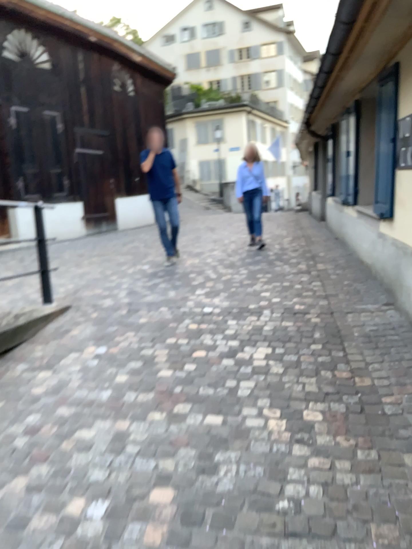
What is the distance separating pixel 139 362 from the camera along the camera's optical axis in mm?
3176

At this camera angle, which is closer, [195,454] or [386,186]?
[195,454]

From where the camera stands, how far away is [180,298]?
4.57 meters

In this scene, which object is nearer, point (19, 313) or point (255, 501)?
point (255, 501)

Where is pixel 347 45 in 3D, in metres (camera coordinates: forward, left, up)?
(3.73, -1.15, 1.80)

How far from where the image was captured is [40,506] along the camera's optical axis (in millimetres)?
1912

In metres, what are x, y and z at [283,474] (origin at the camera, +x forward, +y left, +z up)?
(2.00, -0.34, -0.89)

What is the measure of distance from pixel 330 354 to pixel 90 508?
184 cm

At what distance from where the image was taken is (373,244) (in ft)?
15.3

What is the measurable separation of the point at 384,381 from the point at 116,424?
154cm

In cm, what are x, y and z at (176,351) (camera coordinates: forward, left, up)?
(332, 21, -60)

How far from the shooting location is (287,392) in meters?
2.66

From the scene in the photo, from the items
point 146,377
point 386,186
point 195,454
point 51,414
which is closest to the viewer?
point 195,454

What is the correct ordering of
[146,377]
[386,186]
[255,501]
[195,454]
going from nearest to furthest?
[255,501] → [195,454] → [146,377] → [386,186]

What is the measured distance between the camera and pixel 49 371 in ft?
10.3

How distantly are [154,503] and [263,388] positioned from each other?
3.44ft

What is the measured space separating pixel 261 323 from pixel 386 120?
2098 millimetres

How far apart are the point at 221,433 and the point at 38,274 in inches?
111

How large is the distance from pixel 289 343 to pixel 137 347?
3.67ft

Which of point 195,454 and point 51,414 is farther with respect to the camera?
point 51,414

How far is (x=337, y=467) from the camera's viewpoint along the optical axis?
2.02 meters

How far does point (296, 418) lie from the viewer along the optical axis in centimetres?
240

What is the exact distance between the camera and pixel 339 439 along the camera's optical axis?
2.20 m
